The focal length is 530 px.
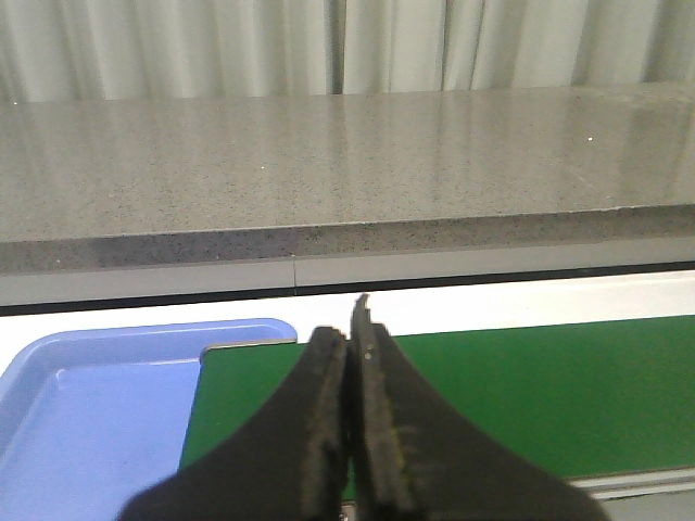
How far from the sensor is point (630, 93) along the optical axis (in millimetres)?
1038

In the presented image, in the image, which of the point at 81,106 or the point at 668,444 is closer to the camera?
the point at 668,444

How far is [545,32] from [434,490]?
1.28 metres

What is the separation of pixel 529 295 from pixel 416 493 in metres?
0.59

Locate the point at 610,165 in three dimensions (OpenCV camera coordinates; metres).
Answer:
(0.349, -0.094, 0.713)

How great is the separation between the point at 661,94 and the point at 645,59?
0.23 m

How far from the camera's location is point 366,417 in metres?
0.09

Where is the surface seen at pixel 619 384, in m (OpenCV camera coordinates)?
(0.201, 0.110, 0.398)

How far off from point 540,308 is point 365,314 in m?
0.51

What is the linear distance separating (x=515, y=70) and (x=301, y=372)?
1.25 meters

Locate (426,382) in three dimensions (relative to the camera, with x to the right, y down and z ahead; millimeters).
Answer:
(13, 25, 90)

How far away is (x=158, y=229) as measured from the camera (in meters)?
0.58

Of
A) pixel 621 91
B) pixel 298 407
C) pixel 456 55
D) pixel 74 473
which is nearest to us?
pixel 298 407

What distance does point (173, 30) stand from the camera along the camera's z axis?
1080 mm

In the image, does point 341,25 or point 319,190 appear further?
point 341,25

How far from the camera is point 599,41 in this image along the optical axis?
47.98 inches

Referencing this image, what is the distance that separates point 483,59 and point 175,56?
655mm

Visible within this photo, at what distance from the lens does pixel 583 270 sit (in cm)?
65.2

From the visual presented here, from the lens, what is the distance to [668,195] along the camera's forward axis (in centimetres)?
61.9

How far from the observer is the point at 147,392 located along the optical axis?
0.49m

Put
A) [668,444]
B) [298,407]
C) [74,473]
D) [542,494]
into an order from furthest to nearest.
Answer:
[74,473] → [668,444] → [298,407] → [542,494]

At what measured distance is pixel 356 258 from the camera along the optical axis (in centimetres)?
61.7

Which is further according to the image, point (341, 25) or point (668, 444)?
point (341, 25)
